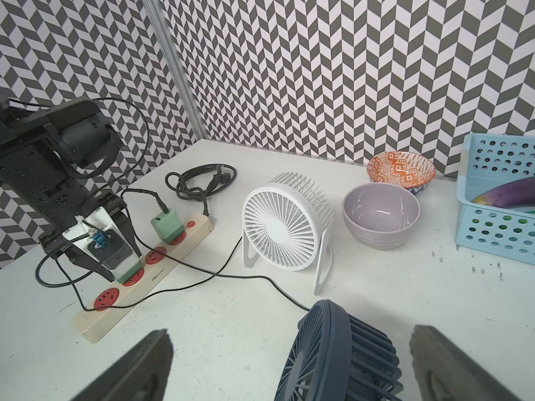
nearest to gripper (the cream power strip near column 147, row 270 | the dark blue desk fan near column 337, row 358) - The dark blue desk fan
